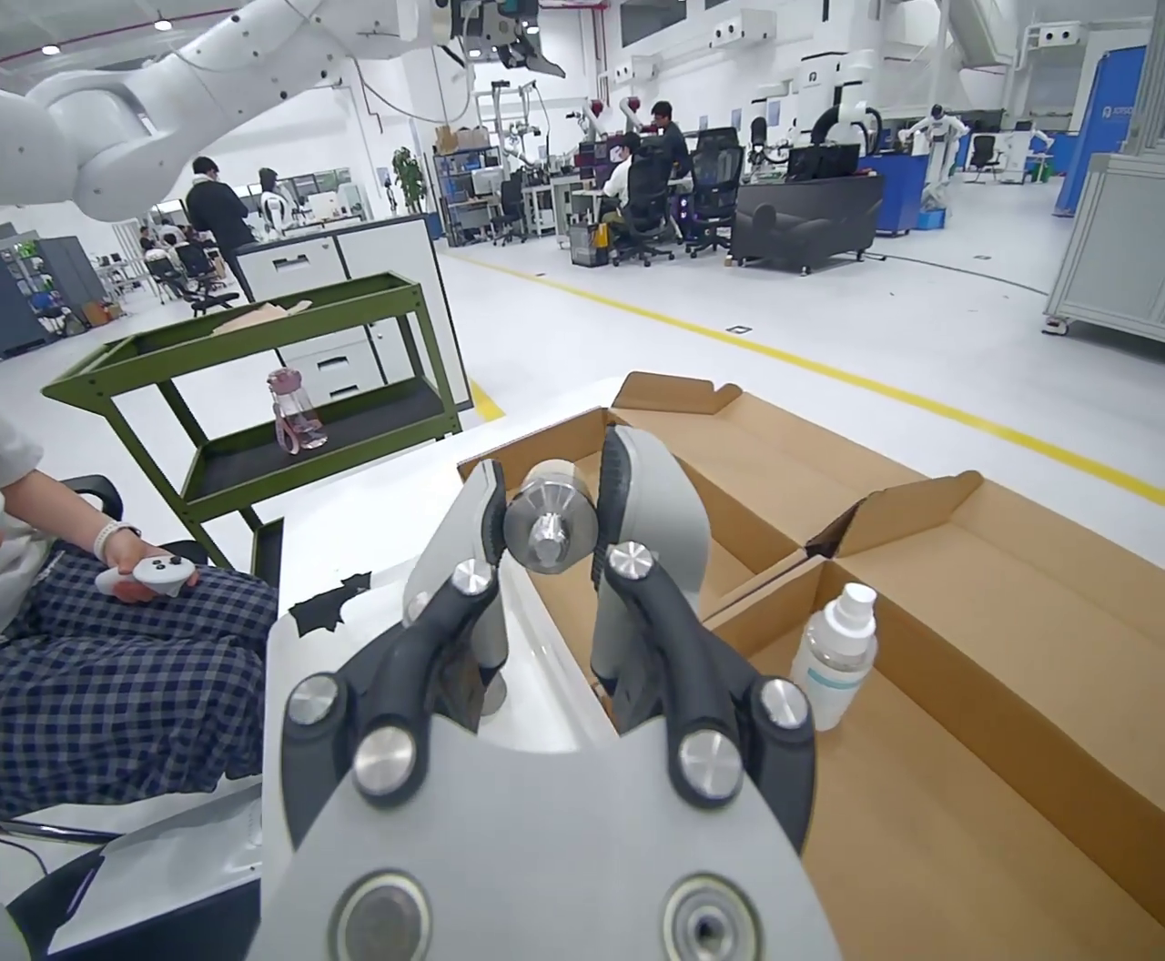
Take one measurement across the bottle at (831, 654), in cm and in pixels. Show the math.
True span ≈ 4.2 cm
Edge pixels: (800, 643), (871, 669)
Span in pixels = √((871 - 800)² + (669 - 643)²) = 76 px
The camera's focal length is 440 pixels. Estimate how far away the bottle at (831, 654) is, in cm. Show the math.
Distance = focal length · true span / span in pixels = 440 · 4.2 / 76 = 24.3 cm
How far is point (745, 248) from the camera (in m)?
3.73
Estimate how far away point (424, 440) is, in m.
1.12
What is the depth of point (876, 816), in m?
0.25
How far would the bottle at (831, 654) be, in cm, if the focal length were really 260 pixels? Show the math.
Distance = focal length · true span / span in pixels = 260 · 4.2 / 76 = 14.4 cm
